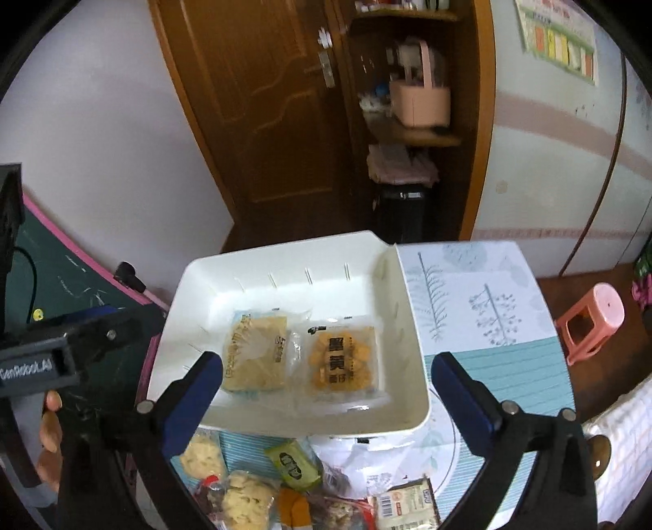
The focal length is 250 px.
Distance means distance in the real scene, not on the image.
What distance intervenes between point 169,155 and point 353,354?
121.8cm

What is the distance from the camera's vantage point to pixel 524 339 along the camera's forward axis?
25.8 cm

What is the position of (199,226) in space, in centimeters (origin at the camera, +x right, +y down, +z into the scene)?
(-68.5, -28.7, 119.4)

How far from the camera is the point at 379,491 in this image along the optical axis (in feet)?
0.527

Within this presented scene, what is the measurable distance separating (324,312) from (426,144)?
599 millimetres

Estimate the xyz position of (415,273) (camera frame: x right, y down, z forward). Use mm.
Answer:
(135, -10, 365)

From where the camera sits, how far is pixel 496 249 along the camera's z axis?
0.363m

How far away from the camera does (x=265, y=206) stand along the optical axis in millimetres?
1487

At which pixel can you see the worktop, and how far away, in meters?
(509, 367), 0.244 meters

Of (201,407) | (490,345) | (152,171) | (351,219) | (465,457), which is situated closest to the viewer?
(201,407)

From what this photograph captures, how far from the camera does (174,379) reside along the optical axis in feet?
0.870

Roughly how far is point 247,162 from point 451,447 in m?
1.475

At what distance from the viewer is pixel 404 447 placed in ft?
0.559

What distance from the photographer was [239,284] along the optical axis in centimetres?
38.4

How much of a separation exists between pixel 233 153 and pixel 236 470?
1427 mm

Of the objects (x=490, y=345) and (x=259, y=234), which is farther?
(x=259, y=234)

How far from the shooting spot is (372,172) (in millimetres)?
971

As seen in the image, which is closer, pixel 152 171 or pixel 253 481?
pixel 253 481
